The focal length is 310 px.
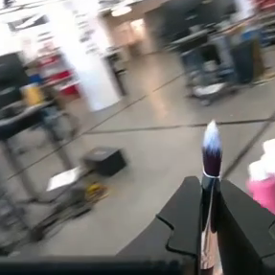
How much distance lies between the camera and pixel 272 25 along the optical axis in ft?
17.024

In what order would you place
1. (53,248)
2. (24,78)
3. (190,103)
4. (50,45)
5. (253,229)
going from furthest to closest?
1. (50,45)
2. (190,103)
3. (24,78)
4. (53,248)
5. (253,229)

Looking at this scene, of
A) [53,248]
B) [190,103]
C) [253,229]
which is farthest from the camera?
[190,103]

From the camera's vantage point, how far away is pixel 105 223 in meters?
2.562

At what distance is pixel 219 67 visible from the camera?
439.5cm

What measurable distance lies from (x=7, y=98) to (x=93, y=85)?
3035mm

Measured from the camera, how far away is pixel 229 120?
344.1cm

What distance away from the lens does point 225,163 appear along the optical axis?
2647 mm

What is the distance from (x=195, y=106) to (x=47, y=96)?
212.1 cm

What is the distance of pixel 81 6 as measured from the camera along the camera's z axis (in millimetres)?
5521

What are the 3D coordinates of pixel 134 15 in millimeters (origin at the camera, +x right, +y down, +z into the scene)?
(-37, -2229, 5731)

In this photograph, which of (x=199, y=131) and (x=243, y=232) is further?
(x=199, y=131)

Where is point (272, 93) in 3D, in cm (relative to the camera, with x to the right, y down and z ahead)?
(167.8, -55.0, 367.2)

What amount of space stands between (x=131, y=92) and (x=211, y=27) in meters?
2.289

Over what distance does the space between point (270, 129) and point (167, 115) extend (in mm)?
1944

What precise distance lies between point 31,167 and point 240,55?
3.276 meters

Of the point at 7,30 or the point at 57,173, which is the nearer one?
the point at 57,173

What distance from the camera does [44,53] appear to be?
5.450m

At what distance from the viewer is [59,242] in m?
2.619

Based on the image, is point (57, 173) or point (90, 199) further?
point (57, 173)

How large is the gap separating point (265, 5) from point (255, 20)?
31.8 cm

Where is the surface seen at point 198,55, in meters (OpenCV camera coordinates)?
(0.896, -1.184, 4.435)

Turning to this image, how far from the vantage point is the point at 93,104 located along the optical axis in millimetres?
5937
